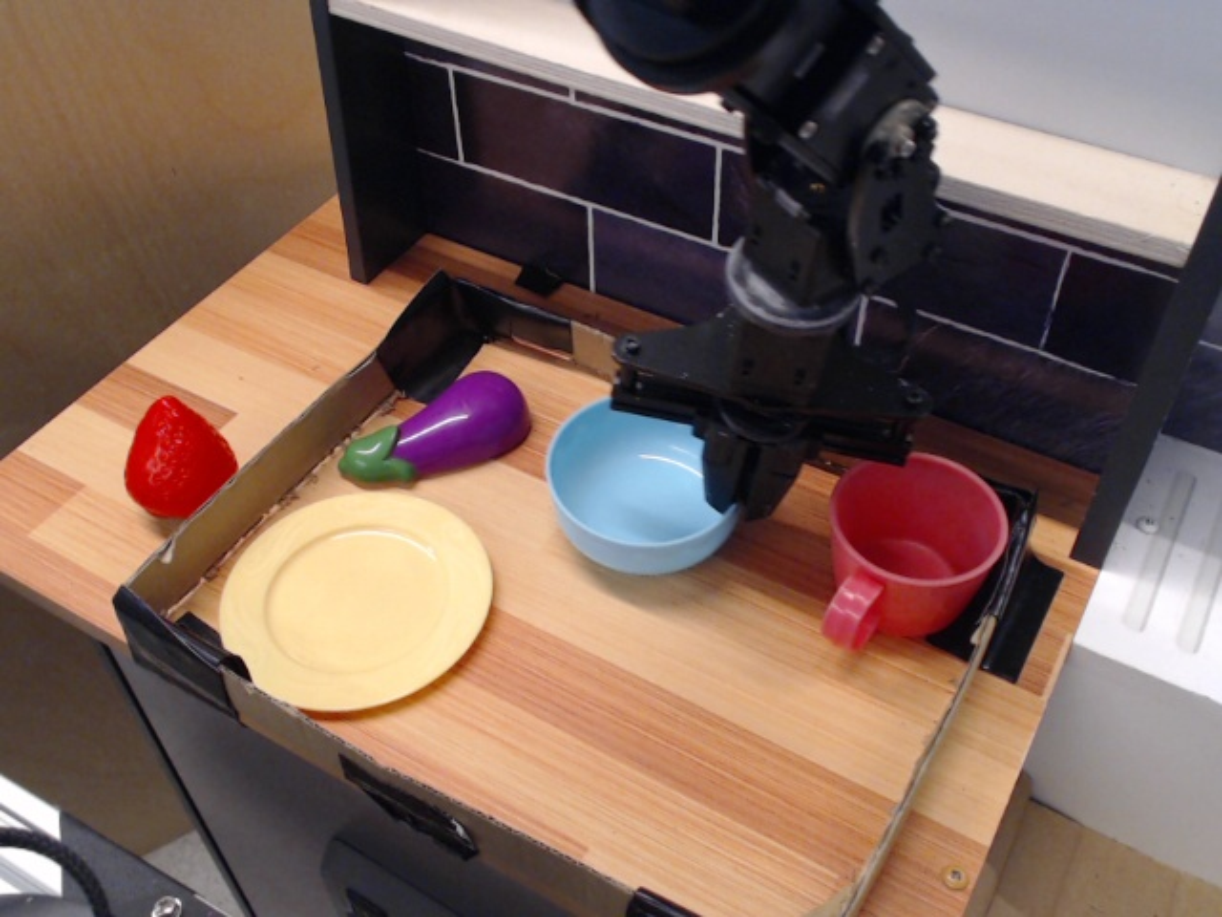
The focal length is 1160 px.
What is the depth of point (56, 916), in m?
0.253
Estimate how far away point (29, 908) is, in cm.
25.5
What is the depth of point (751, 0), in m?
0.206
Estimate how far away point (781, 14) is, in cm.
20.8
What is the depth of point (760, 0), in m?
0.205
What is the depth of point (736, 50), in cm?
21.1
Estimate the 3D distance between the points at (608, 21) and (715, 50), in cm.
2.4
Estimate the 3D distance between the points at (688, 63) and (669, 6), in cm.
1.8
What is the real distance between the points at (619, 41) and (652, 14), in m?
0.011
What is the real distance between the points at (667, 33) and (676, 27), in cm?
0.4
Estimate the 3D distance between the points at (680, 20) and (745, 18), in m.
0.012
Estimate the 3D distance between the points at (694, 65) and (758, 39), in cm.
1.3
